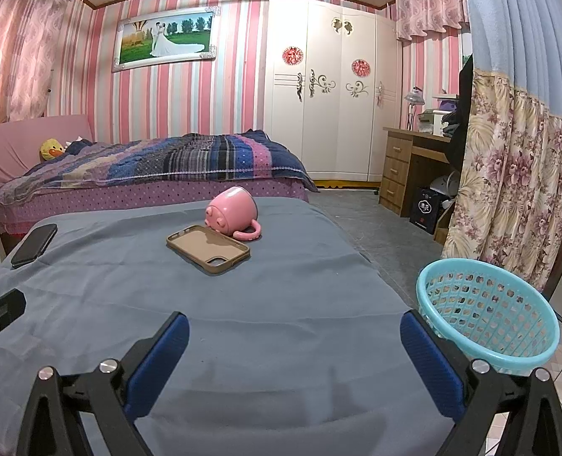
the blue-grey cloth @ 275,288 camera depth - 31.1cm
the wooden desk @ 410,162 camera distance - 185.8cm
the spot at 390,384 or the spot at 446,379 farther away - The spot at 390,384
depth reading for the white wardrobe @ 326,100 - 241.0cm
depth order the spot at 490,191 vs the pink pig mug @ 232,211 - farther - The spot at 490,191
